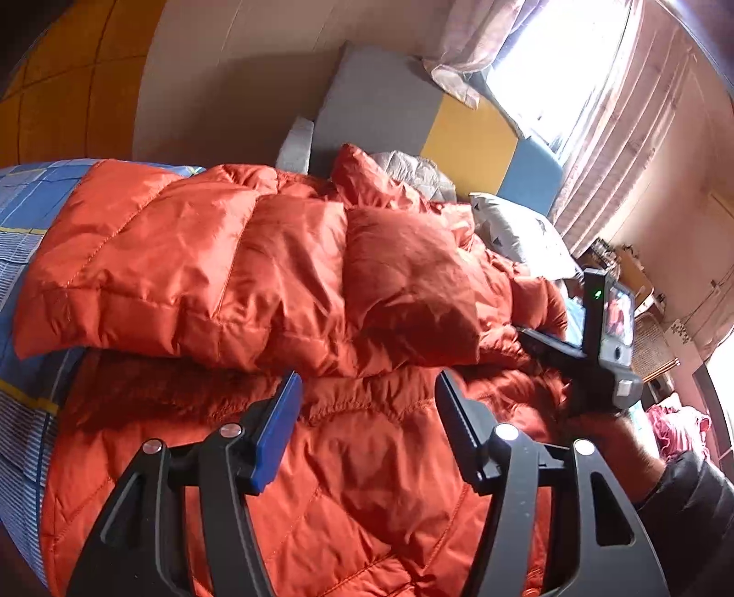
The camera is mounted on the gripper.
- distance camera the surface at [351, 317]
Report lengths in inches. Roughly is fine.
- Approximately 6 inches.
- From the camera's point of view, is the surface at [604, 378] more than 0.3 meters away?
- no
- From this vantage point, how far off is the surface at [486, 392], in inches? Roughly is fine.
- Around 8 inches.
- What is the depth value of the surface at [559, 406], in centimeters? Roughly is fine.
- I'd say 21 centimeters.
